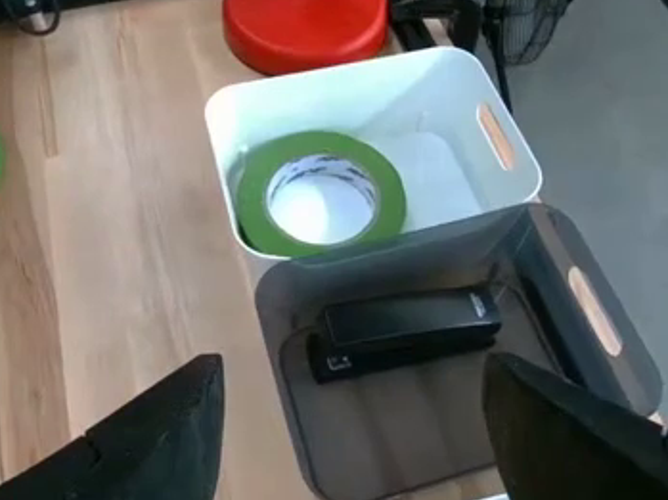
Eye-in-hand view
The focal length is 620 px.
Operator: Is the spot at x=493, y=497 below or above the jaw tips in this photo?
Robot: Below.
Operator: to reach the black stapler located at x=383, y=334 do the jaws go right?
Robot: Yep.
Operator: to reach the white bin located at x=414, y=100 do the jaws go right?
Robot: Yep.
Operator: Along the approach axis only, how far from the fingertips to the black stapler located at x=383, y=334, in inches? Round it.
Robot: About 9 in.
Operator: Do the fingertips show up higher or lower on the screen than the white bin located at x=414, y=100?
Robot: Lower.
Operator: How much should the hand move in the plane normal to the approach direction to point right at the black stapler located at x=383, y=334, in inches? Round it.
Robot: Right 1 in, down 4 in.
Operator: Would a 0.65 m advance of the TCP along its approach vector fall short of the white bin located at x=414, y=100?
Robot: Nope.
